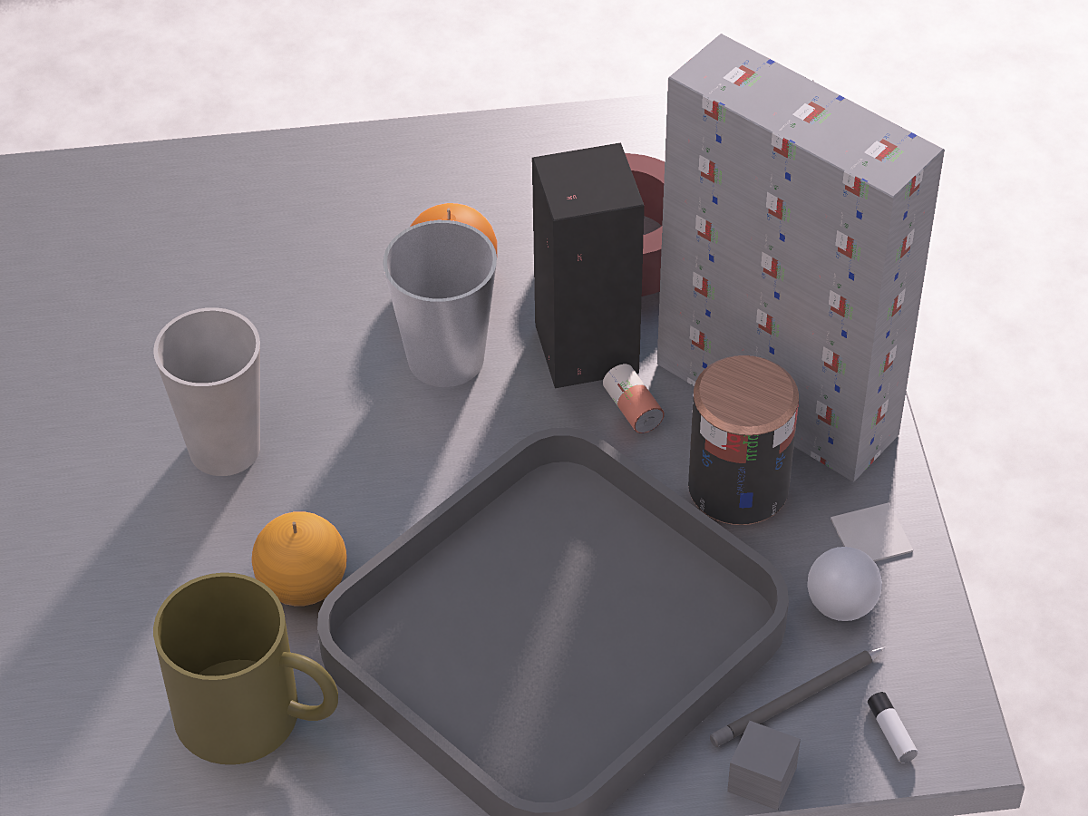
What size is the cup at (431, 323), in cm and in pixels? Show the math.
Actual span: about 12.6 cm
Opposite edges: (424, 382), (445, 220)
Span in pixels = sqrt((445 - 424)^2 + (382 - 220)^2) = 163 px
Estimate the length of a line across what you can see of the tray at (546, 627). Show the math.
Actual span: about 27.1 cm
Opposite edges: (413, 750), (686, 501)
Span in pixels = sqrt((686 - 413)^2 + (750 - 501)^2) = 369 px
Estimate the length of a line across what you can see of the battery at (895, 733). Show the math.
Actual span: about 5.2 cm
Opposite edges: (874, 694), (910, 760)
Span in pixels = sqrt((910 - 874)^2 + (760 - 694)^2) = 75 px
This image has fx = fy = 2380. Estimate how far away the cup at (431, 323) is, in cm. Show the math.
Distance from the camera = focal length * actual span / span in pixels = 2380 * 12.6 / 163 = 184.0 cm
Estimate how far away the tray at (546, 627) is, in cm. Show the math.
Distance from the camera = focal length * actual span / span in pixels = 2380 * 27.1 / 369 = 174.8 cm
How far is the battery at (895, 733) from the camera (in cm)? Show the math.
Distance from the camera = focal length * actual span / span in pixels = 2380 * 5.2 / 75 = 165.0 cm
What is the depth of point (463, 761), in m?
1.56
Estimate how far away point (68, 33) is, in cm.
332.5
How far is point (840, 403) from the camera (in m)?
1.70
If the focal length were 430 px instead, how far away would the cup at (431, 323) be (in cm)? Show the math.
Distance from the camera = focal length * actual span / span in pixels = 430 * 12.6 / 163 = 33.2 cm
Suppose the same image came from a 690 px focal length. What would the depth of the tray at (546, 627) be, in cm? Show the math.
Distance from the camera = focal length * actual span / span in pixels = 690 * 27.1 / 369 = 50.7 cm
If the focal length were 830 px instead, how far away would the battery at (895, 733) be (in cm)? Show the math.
Distance from the camera = focal length * actual span / span in pixels = 830 * 5.2 / 75 = 57.5 cm
